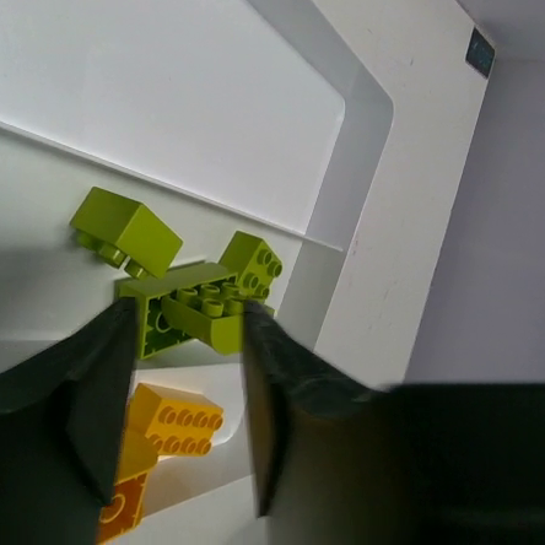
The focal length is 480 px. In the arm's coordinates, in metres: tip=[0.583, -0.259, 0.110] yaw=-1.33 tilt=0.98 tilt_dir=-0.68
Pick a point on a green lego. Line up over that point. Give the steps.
Green lego: pixel (117, 226)
Spot straight below the gripper: (50, 254)
Offset right in the picture ≈ 0.013 m
Offset up in the picture ≈ 0.014 m
Picture right, in the arm's axes = (cos(yaw), sin(yaw)) = (cos(-1.33), sin(-1.33)) = (0.238, -0.971)
Picture up, in the arm's axes = (-sin(yaw), cos(yaw)) = (0.971, 0.238)
Move = offset right · picture right + offset up · picture up = 0.013 · (0.238, -0.971) + 0.014 · (0.971, 0.238) = (0.017, -0.009) m
New position = tip + move = (0.583, -0.259) + (0.017, -0.009) = (0.600, -0.268) m
Distance to move = √(0.017² + (-0.009)²) = 0.019 m
Already lined up (within 0.02 m)? 0.019 < 0.02, so yes
